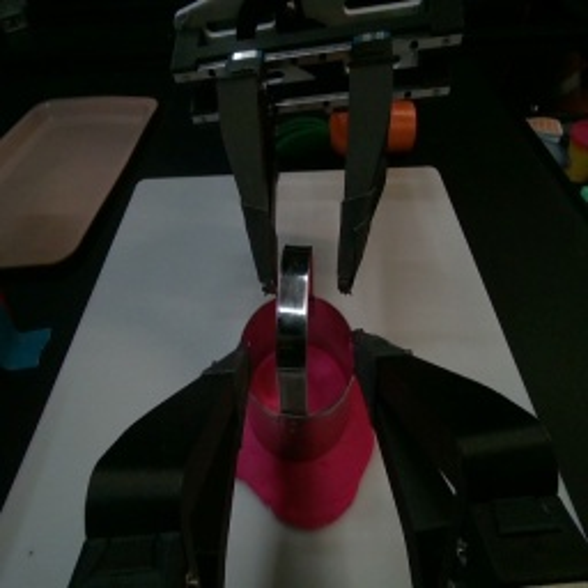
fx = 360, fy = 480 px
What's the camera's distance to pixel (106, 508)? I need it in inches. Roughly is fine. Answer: 3 in
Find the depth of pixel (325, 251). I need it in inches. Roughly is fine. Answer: 10 in
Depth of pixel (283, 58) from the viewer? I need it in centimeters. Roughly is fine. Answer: 16 cm
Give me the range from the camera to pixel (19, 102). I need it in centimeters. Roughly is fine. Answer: 43 cm
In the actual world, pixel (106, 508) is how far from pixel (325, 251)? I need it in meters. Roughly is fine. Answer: 0.21 m
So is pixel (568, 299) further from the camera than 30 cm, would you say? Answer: Nope
